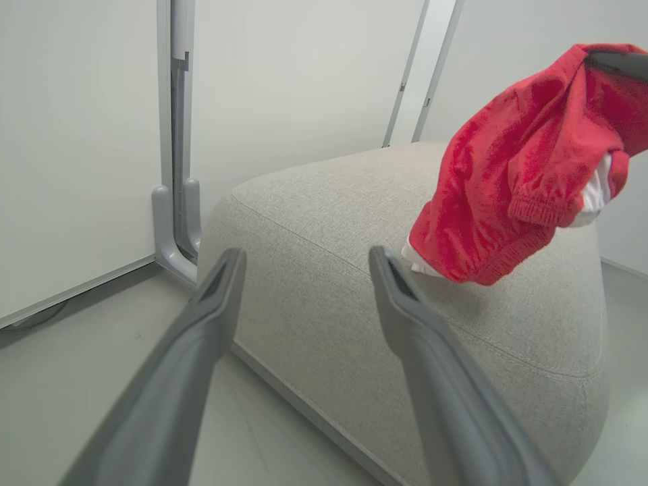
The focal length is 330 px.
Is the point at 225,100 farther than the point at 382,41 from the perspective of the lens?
No

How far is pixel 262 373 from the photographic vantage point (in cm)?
55.4

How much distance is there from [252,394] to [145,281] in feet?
1.31

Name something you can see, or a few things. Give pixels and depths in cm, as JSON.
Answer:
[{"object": "red garment", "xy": [520, 175], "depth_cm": 22.8}, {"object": "grey seat", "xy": [325, 223], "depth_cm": 43.6}]

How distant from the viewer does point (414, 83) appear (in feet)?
4.54

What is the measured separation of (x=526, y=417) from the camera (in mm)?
298

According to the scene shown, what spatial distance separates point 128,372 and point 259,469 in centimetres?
28.7

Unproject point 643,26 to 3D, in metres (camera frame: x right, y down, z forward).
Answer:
(0.953, -0.644, 0.917)

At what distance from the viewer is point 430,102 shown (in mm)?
1387

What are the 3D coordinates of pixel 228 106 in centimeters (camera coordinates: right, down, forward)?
(-21.8, -31.3, 74.0)

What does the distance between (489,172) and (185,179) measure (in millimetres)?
653

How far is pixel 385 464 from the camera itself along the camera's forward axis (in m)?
0.41

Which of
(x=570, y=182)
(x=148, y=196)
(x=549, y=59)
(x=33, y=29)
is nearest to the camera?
(x=570, y=182)

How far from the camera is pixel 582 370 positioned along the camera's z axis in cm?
31.0

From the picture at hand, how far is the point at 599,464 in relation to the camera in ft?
1.88

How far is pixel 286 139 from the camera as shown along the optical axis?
95.5 cm

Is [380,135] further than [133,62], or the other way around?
[380,135]

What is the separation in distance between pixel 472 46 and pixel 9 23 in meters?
1.36
